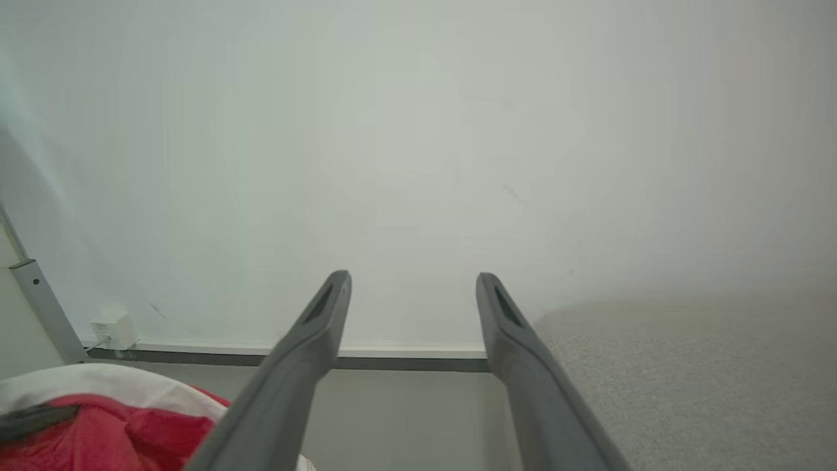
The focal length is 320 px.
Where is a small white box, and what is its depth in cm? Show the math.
Location: (111, 330)
Edge pixels: (106, 310), (121, 350)
Size in the image = sqrt((121 - 106)^2 + (350 - 310)^2) = 43 px
Actual size: about 11.5 cm
Distance = focal length * actual size / size in the image = 320 * 11.5 / 43 = 85.6 cm
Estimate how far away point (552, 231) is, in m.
0.62
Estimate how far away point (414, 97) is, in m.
0.56
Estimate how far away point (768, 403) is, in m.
0.23
